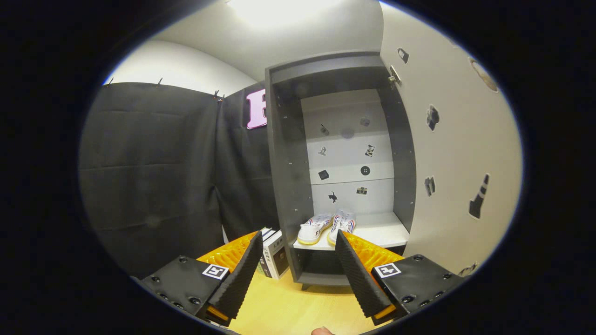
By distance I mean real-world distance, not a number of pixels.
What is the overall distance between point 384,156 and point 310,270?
1.863 feet

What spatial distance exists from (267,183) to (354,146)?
1.568 feet

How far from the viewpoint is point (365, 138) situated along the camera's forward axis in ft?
1.804

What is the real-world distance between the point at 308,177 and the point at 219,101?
3.463 ft

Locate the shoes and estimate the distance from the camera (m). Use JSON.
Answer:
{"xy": [326, 226], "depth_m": 0.426}

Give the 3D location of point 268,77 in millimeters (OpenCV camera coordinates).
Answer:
(-97, -311, 344)

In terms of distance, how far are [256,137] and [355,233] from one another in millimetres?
727

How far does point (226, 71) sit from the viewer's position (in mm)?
1336

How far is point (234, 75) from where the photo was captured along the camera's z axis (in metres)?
1.471

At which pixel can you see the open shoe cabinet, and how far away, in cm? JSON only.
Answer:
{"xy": [288, 153], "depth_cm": 42.7}

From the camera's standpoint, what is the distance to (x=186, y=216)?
659 millimetres

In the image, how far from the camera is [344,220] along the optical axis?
0.436 metres

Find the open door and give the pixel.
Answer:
[456, 153]

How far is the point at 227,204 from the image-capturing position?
867 millimetres

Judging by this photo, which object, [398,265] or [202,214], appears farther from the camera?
[202,214]

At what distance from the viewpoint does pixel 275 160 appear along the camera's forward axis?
0.347 metres

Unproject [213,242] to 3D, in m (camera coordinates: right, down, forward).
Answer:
(-0.563, 0.504, 0.756)

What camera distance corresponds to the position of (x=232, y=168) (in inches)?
33.92

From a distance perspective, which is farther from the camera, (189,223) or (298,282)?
(189,223)

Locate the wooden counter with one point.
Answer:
(288, 307)

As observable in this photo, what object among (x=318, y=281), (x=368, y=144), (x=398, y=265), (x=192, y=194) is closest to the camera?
(x=398, y=265)
